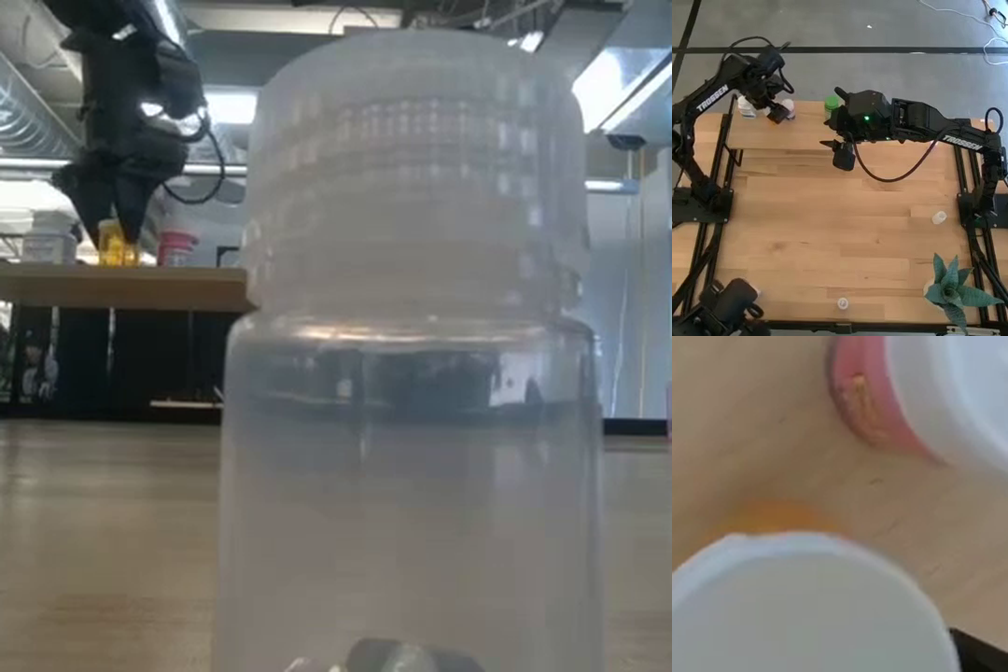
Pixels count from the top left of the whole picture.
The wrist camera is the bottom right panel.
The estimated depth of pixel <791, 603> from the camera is eight centimetres.
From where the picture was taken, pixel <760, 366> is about fourteen centimetres away.
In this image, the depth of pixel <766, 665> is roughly eight centimetres.
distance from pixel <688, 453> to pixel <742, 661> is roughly seven centimetres
